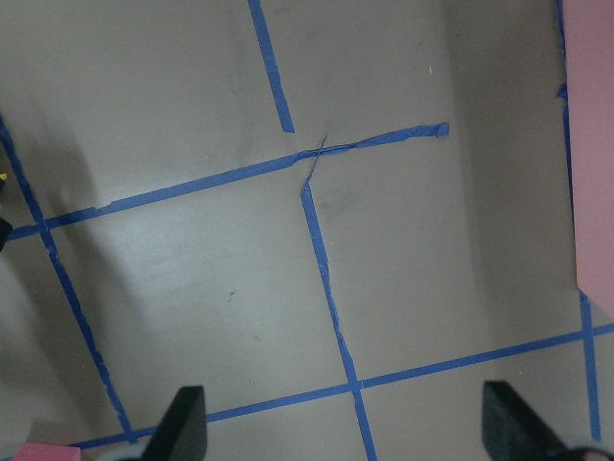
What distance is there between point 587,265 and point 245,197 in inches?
12.18

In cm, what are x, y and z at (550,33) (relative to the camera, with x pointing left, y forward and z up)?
(-20.0, 37.3, 16.2)

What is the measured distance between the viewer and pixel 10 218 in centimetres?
41.6

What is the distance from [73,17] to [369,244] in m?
0.316

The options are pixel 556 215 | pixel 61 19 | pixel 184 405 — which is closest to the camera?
pixel 184 405

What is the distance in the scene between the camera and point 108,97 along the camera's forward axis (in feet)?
1.273

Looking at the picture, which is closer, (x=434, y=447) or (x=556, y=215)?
(x=556, y=215)

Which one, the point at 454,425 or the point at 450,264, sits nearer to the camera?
the point at 450,264

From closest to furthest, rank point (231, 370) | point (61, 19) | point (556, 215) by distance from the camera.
point (61, 19) < point (556, 215) < point (231, 370)

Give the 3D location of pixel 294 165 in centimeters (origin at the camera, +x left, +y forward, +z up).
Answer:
(1.1, 40.3, 5.8)

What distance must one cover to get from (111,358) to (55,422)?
102mm

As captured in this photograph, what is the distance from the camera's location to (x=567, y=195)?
409 millimetres

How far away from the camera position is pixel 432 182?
1.332 ft

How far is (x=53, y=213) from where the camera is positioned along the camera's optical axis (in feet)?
1.362

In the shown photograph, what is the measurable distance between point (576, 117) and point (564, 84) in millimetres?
30

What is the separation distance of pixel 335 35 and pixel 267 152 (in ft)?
0.367

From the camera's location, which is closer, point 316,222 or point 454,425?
point 316,222

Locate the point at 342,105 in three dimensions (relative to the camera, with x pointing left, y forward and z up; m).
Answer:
(-0.031, 0.389, 0.107)

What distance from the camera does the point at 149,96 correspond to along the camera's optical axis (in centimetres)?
38.8

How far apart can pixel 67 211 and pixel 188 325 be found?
6.05 inches

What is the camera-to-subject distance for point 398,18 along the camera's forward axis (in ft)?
1.216

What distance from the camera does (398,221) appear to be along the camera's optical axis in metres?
0.415

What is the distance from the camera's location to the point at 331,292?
43.4 cm
